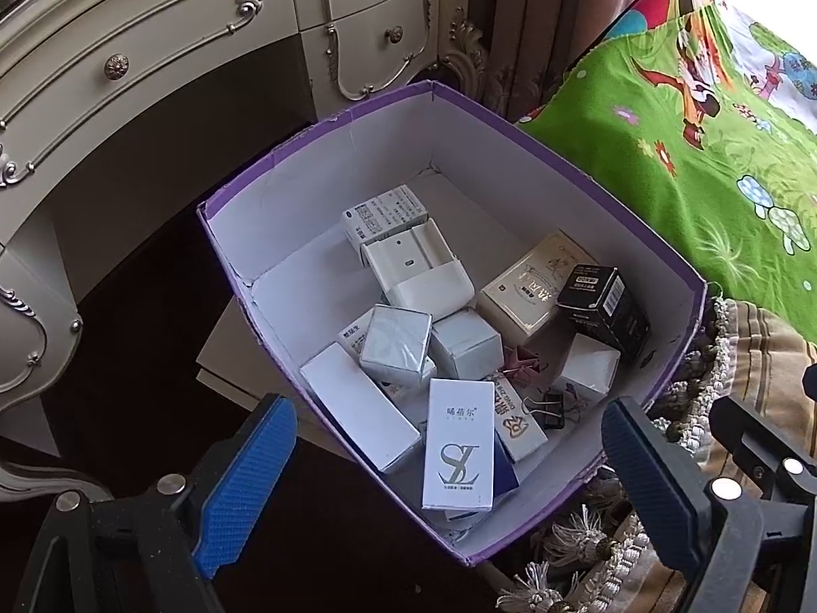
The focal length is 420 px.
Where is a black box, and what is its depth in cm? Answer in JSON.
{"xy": [595, 298], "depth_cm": 28.0}
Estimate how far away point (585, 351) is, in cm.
30.4
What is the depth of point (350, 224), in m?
0.355
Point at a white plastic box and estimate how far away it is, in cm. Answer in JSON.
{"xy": [489, 184], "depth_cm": 39.2}
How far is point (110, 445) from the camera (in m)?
0.680
